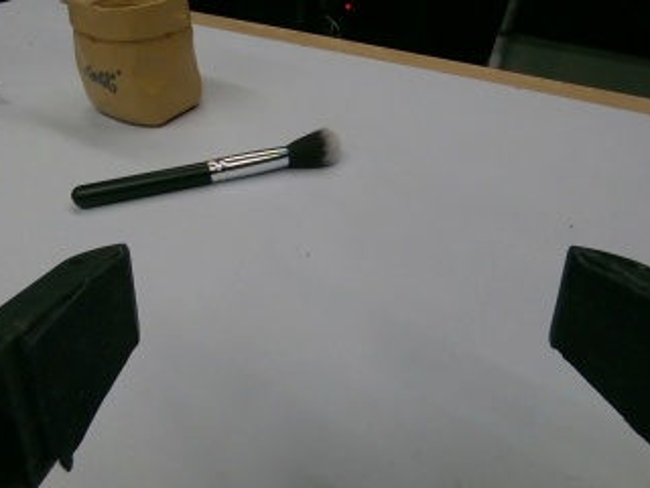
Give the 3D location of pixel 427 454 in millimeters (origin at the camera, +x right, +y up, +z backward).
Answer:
(33, -68, -143)

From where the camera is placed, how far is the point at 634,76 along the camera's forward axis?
54.57 inches

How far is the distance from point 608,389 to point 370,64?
0.37 m

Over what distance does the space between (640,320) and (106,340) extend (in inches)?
3.51

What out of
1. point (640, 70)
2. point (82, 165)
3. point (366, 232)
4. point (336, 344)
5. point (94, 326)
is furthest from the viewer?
point (640, 70)

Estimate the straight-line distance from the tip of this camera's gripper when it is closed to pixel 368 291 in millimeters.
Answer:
85

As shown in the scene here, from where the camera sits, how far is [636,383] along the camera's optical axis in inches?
3.00

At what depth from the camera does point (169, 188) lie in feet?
0.79

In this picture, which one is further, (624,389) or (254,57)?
(254,57)

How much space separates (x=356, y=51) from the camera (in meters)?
0.48

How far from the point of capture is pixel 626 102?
39.6 centimetres

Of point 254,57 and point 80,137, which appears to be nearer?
point 80,137

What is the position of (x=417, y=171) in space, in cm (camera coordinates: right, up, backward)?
(5.5, 4.3, -26.8)

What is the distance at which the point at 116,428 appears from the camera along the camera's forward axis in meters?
0.14

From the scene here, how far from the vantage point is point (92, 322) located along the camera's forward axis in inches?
2.73

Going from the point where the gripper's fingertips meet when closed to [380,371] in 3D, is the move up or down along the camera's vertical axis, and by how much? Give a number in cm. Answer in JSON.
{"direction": "down", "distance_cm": 4.1}

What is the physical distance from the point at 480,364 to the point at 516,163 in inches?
6.22

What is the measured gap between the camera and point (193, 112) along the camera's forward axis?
0.32 meters

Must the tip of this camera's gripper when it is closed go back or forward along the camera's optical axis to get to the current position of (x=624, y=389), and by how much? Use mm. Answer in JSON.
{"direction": "back", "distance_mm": 34}

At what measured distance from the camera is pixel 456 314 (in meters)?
0.19

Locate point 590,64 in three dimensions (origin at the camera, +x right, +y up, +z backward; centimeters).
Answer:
(83.5, 56.8, -142.5)

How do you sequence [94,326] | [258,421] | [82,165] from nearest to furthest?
[94,326]
[258,421]
[82,165]

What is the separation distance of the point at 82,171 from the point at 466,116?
0.859ft

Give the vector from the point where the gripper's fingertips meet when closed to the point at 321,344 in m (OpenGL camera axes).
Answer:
(-0.005, -0.033, -0.060)

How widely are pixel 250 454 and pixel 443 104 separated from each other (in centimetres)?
28.8

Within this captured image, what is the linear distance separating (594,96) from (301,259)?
34.4 cm

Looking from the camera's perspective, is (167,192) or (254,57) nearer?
(167,192)
